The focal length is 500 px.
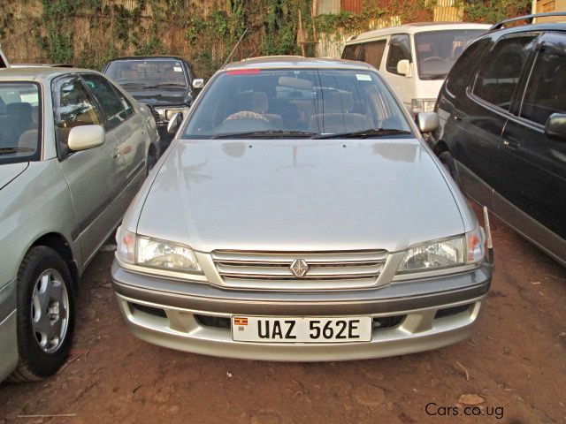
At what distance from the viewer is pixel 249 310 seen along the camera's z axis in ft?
7.02

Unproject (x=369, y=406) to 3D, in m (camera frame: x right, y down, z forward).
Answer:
(0.40, 0.91, 2.35)

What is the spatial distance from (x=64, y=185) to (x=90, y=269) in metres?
1.09

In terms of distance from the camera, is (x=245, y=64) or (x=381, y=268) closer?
(x=381, y=268)

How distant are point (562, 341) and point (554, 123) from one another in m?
1.27

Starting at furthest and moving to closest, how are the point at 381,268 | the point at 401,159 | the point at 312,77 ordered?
the point at 312,77 > the point at 401,159 > the point at 381,268

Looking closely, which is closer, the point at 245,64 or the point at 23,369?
the point at 23,369

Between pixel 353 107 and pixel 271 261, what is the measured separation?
1706mm

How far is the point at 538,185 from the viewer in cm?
330

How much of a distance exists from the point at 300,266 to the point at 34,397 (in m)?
1.48

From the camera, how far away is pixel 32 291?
2.41 meters

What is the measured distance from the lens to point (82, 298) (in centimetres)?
341

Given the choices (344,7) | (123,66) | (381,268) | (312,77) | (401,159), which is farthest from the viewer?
(344,7)

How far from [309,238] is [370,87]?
1.87 m

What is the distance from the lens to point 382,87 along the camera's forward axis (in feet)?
12.0

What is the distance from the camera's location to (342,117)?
11.1ft

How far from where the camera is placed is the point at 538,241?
339 centimetres

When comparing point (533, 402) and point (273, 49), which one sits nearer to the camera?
point (533, 402)

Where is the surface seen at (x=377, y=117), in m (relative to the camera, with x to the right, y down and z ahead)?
(0.64, -0.65, 3.44)

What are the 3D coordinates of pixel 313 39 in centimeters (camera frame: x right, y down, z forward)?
(102, -577, 1680)

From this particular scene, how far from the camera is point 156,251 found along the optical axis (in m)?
2.29

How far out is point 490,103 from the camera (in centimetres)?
412

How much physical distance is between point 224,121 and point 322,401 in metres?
1.92
